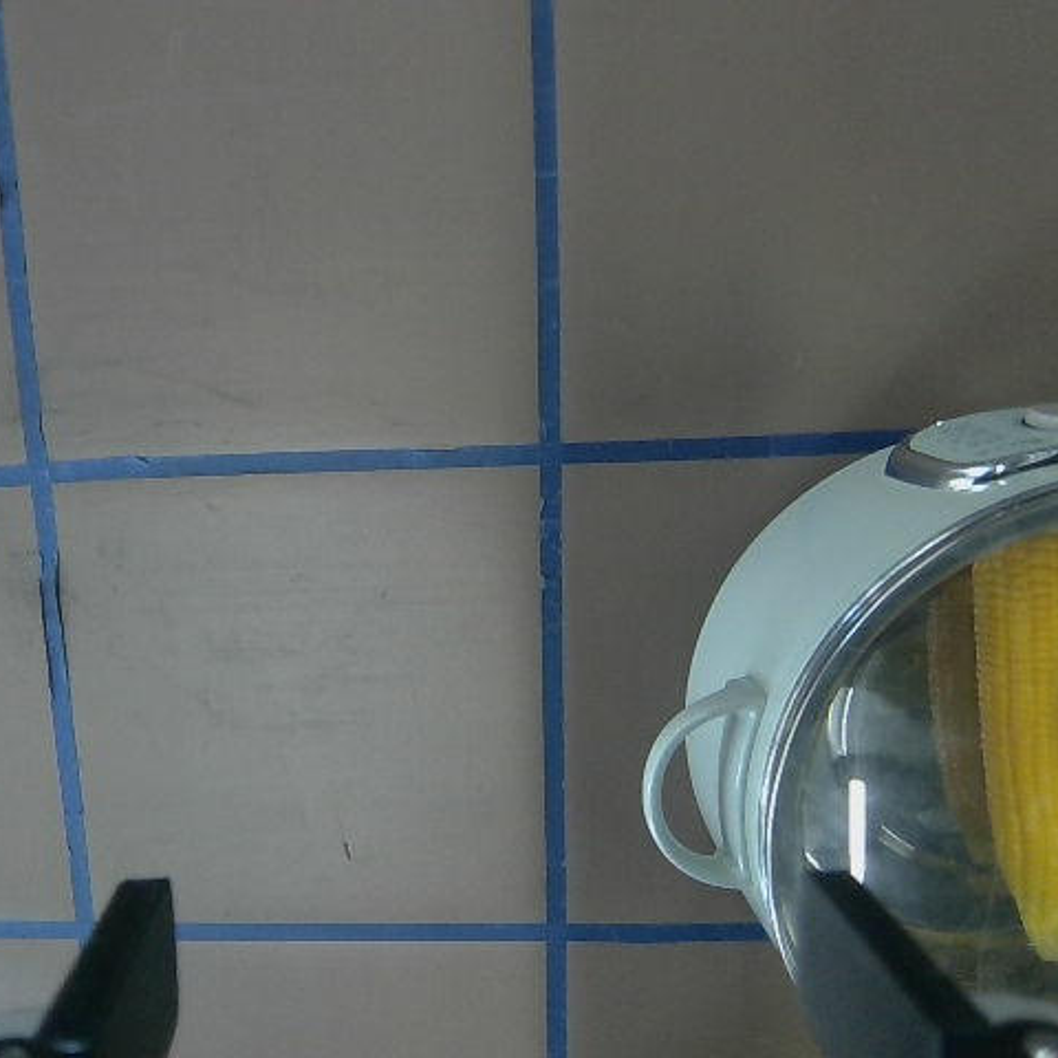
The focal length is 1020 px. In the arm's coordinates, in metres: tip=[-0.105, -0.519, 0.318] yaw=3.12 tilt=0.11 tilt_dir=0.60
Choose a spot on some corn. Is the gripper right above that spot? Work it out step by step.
Corn: pixel (1037, 589)
Where the gripper would land: (484, 541)
Offset right in the picture: about 0.201 m
Offset up in the picture: about -0.001 m
Picture right, in the arm's axes = (cos(yaw), sin(yaw)) = (cos(3.12), sin(3.12)) = (-1.000, 0.022)
Picture up, in the arm's axes = (-sin(yaw), cos(yaw)) = (-0.022, -1.000)
Move = offset right * picture right + offset up * picture up = 0.201 * (-1.000, 0.022) + (-0.001) * (-0.022, -1.000) = (-0.201, 0.005) m
Goal = tip + move = (-0.105, -0.519) + (-0.201, 0.005) = (-0.306, -0.514) m
Length of the move = sqrt((-0.201)^2 + 0.005^2) = 0.201 m
Lined up (within 0.02 m)? 0.201 >= 0.02, so no
